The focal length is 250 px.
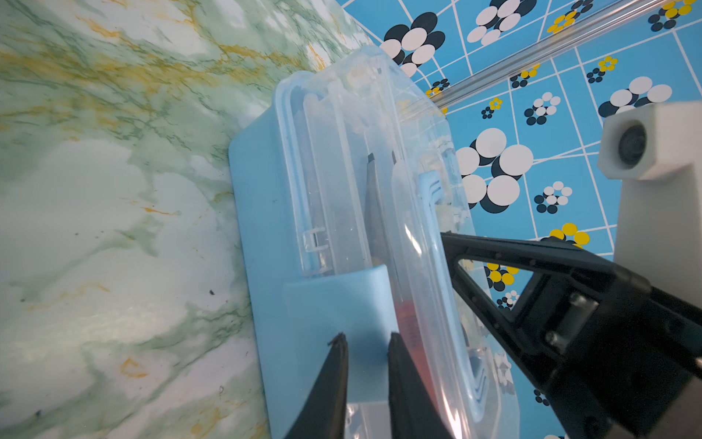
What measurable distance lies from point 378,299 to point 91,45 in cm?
19.0

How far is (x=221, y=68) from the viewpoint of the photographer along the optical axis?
0.624 feet

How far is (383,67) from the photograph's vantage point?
120 millimetres

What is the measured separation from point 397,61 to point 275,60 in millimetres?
419

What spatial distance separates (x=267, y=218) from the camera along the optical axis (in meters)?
0.153

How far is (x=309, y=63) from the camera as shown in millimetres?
279

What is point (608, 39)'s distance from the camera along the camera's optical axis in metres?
0.501

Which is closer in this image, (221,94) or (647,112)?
(647,112)

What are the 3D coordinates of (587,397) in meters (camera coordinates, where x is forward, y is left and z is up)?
(0.100, -0.098, -0.069)

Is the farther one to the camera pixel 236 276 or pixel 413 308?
pixel 236 276

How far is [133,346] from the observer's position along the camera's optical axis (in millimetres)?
128

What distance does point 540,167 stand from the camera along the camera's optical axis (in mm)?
584

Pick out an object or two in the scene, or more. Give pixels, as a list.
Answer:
- blue latch [334, 301]

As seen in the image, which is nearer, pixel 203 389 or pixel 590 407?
pixel 590 407

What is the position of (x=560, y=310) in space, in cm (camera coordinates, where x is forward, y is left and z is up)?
(11.6, -10.2, -4.1)

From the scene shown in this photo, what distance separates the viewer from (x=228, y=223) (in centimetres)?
17.4

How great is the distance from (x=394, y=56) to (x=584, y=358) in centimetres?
59.1

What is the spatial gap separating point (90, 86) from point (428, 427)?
198 mm
